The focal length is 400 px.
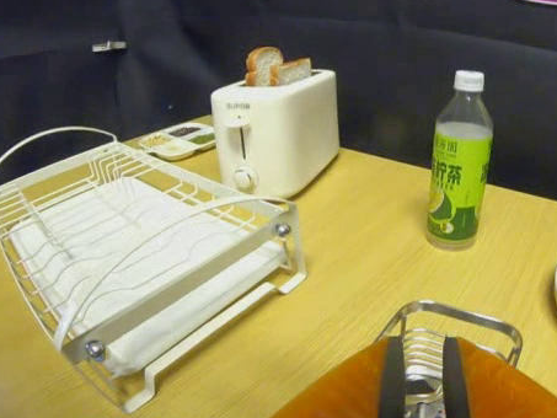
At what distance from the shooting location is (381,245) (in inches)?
17.24

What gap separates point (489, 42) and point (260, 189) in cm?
43.2

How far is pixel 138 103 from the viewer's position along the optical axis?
111.8 centimetres

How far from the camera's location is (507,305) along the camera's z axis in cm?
31.0

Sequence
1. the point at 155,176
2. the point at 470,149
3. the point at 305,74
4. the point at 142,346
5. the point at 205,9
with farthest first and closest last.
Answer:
the point at 205,9
the point at 155,176
the point at 305,74
the point at 470,149
the point at 142,346

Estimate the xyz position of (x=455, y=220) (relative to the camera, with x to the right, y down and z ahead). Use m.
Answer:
(0.181, 0.016, 0.387)

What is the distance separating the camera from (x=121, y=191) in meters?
0.595

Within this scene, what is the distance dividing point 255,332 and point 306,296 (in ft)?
0.219

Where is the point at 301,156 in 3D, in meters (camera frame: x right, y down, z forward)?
(0.030, -0.080, 0.539)

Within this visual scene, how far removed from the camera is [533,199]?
483 millimetres

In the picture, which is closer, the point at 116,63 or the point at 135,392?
the point at 135,392

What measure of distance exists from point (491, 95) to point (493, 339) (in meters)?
0.464

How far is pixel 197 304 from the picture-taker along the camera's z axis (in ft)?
1.165

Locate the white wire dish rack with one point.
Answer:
(145, 261)

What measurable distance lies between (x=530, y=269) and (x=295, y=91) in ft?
1.206

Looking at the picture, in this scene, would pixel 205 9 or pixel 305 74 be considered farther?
pixel 205 9

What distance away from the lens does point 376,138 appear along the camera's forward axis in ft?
2.369

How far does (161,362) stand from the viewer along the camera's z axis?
0.962 ft

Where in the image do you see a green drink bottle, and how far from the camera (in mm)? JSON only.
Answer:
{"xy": [461, 171], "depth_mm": 355}

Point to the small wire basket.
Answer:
(451, 325)
